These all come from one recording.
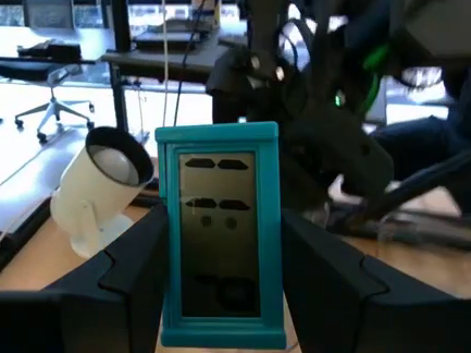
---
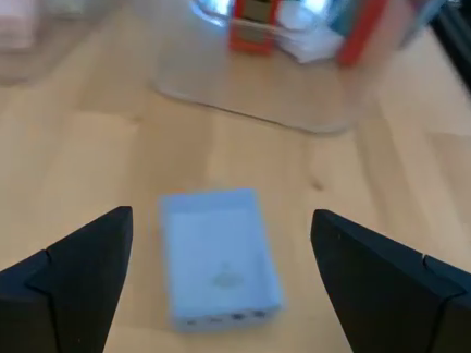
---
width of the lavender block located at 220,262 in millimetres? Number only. 45
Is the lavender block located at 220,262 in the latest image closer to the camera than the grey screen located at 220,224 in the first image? No.
